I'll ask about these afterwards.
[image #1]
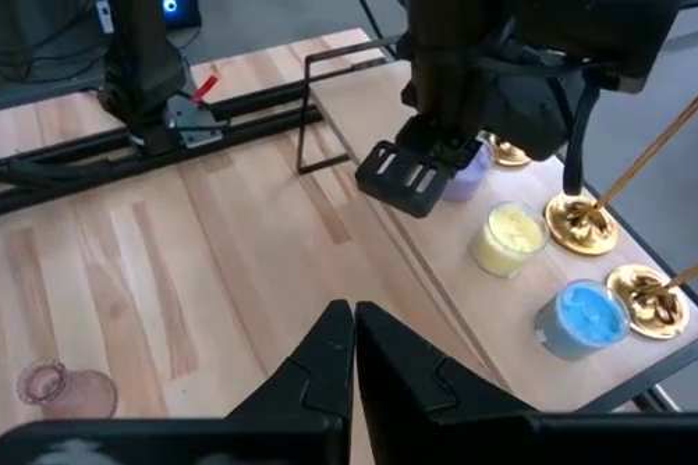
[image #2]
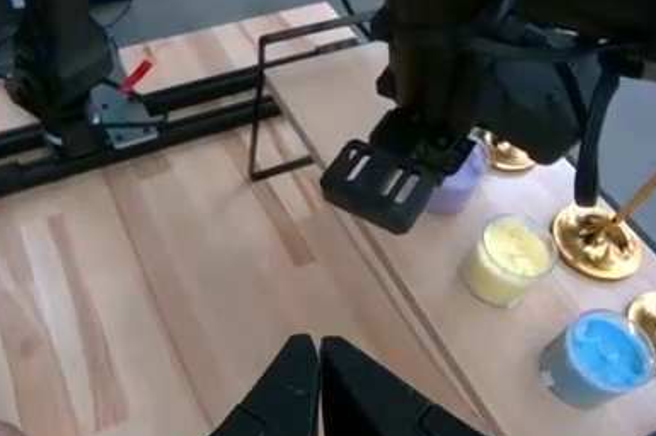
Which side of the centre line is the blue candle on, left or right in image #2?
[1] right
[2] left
[1] right
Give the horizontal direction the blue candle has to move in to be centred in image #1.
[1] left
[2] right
[1] left
